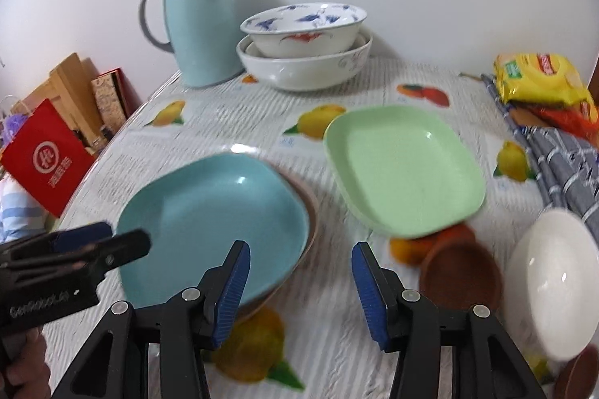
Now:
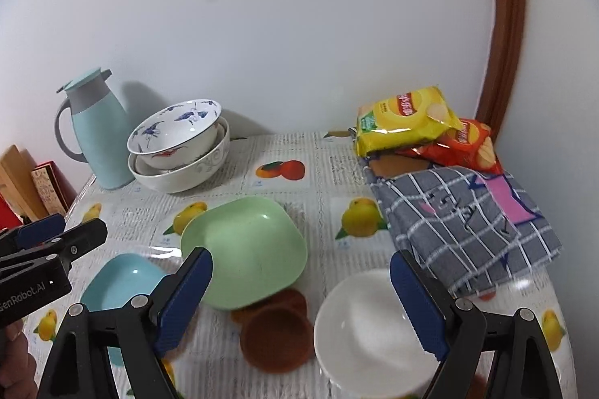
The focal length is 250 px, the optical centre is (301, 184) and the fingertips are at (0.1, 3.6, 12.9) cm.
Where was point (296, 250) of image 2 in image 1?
[471, 180]
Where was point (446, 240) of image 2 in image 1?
[596, 201]
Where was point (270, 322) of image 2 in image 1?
[452, 259]
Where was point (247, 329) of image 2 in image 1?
[427, 265]
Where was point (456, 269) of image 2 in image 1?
out of view
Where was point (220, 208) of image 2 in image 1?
[369, 112]
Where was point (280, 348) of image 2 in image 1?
[463, 292]
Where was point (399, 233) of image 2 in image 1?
[553, 185]
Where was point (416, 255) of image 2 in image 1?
[574, 209]
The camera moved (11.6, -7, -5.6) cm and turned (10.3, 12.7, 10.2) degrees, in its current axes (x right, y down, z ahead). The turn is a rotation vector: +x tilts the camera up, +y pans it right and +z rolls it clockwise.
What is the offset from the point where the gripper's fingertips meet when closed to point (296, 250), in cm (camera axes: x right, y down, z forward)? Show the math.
Same point in image 1: (471, 180)
Lens distortion: too large to triangulate
Depth by eye ≈ 29.8 cm
Right of the camera ≈ -0.5 cm
Down from the camera ≈ 8.1 cm
From the fingertips = (right, down, depth) − fingertips = (-0.5, 8.1, 29.8) − (0.1, 3.6, 12.9) = (-0.6, 4.5, 16.9) cm
Between the fingers? no
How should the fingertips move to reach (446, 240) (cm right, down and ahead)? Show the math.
Same point in image 1: (596, 201)
Lens distortion: too large to triangulate
Depth by eye ≈ 23.7 cm
Right of the camera ≈ 16.0 cm
Down from the camera ≈ 6.3 cm
From the fingertips = (right, down, depth) − fingertips = (16.0, 6.3, 23.7) − (0.1, 3.6, 12.9) = (15.9, 2.7, 10.8) cm
Between the fingers? no
